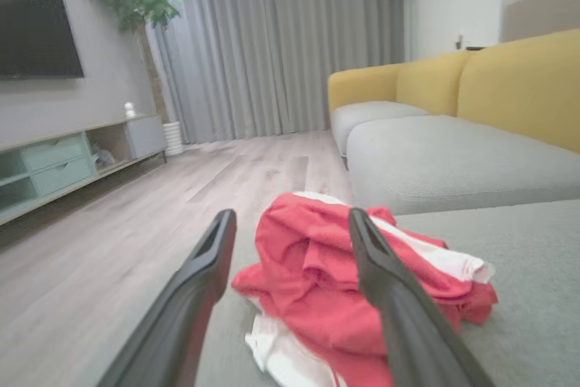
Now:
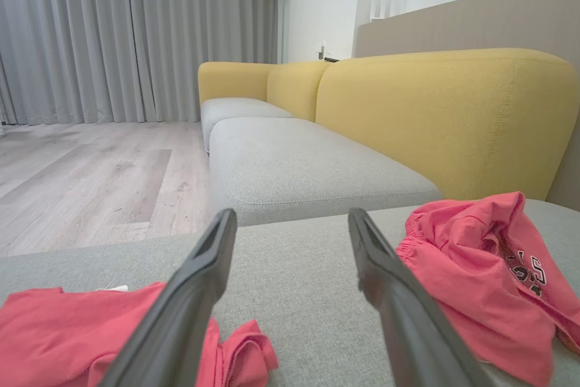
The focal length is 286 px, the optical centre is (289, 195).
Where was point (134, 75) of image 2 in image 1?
[272, 94]
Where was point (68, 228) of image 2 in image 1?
[240, 221]
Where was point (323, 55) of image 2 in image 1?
[462, 45]
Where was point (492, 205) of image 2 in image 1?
out of view
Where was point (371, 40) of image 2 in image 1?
[524, 19]
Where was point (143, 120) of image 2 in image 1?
[280, 132]
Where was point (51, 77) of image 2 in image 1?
[212, 104]
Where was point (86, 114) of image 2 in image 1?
[237, 131]
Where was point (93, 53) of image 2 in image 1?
[241, 80]
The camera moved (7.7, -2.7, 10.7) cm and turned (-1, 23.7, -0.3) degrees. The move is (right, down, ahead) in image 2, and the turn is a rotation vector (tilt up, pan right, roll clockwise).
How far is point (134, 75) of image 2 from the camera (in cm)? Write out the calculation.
Match in image 1: (272, 94)
Lens distortion: small
Corrected for the turn = (272, 94) rotated by (1, -23.7, 0.3) degrees = (143, 75)
Shift in x = 143 - 134 = 9 px, too small to triangulate
Estimated depth ≈ 308.8 cm
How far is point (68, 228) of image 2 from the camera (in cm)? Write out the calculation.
Match in image 1: (240, 221)
Lens distortion: too large to triangulate
Estimated depth ≈ 110.2 cm
